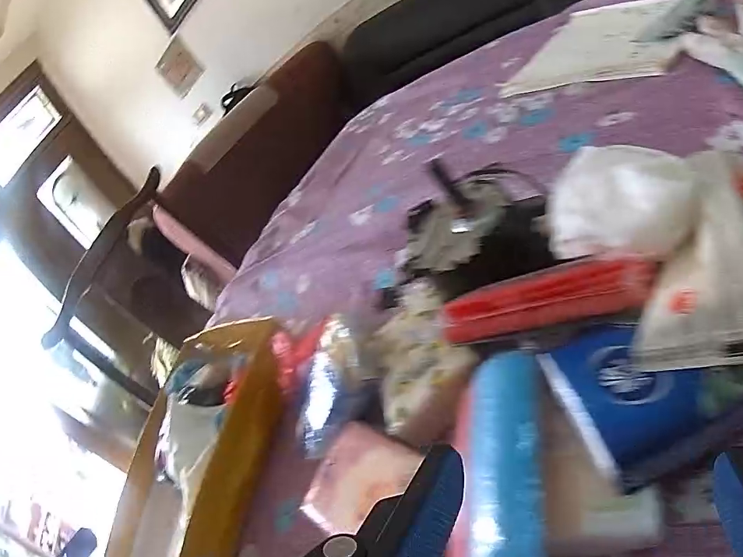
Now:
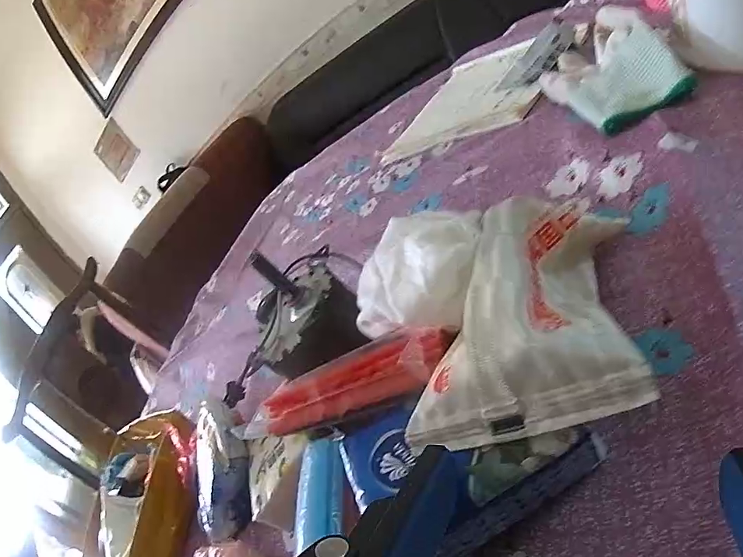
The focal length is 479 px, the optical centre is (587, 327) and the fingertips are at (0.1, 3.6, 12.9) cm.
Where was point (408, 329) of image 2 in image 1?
[619, 252]
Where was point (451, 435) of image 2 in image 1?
[685, 353]
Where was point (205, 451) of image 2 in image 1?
[325, 360]
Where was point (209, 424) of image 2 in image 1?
[339, 331]
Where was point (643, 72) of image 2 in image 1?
out of view
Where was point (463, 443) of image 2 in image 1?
[695, 362]
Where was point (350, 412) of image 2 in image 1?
[551, 325]
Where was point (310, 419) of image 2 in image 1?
[502, 328]
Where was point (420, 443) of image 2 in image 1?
[652, 359]
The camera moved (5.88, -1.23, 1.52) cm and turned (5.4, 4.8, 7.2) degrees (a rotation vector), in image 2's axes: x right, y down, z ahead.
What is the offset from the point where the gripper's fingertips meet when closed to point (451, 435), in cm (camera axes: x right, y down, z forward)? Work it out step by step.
Same point in image 1: (685, 353)
Lens distortion: small
Without the rotation = (685, 353) rotated by (-5.4, -4.8, -7.2) degrees = (650, 388)
Parallax in x = 650 - 451 = 199 px
Pixels from centre = 650 - 587 = 63 px
Depth = (focal length * move right - pixels from centre * move ahead) / parallax = (479 * 5.88 - 63 * 1.52) / 199 = (2816.52 - 95.76) / 199 = 2720.76 / 199 = 13.7 cm
Right of the camera ≈ -4.1 cm
Down from the camera ≈ 3.2 cm
Offset = (right, down, depth) - fingertips = (-4.1, 3.2, 13.7) - (0.1, 3.6, 12.9) = (-4.2, -0.4, 0.8) cm
Would closing now pinch that exact spot? maybe
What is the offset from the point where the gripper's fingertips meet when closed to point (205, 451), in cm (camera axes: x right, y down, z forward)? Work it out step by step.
Same point in image 1: (325, 360)
Lens distortion: too large to triangulate
Depth by eye ≈ 18.9 cm
Right of the camera ≈ -20.4 cm
Down from the camera ≈ 6.6 cm
Offset = (right, down, depth) - fingertips = (-20.4, 6.6, 18.9) - (0.1, 3.6, 12.9) = (-20.5, 3.0, 6.0) cm
Would closing now pinch that exact spot? no
